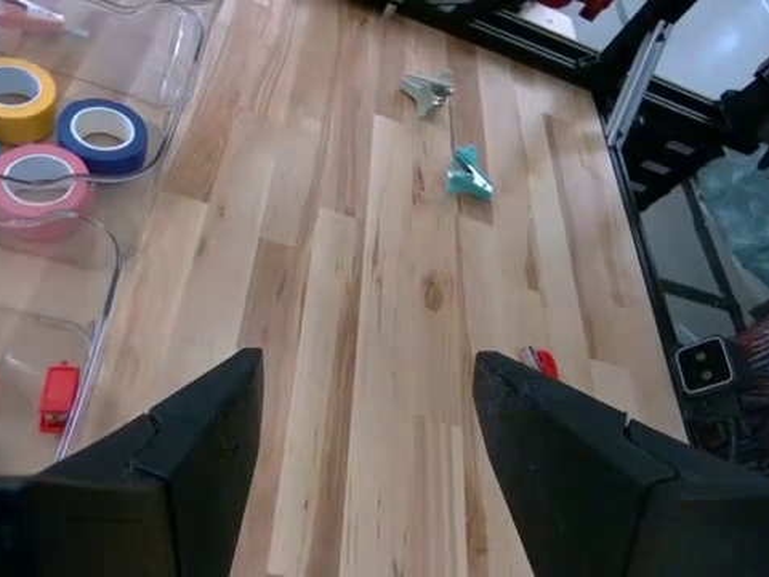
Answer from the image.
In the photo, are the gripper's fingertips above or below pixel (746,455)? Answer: Above
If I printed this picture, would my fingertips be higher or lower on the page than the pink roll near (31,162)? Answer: Lower
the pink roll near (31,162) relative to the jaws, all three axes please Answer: 212 mm left, 19 mm up, 263 mm forward
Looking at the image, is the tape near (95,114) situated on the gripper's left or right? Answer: Left
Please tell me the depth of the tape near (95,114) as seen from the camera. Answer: 386 mm
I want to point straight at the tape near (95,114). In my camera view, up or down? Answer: Up
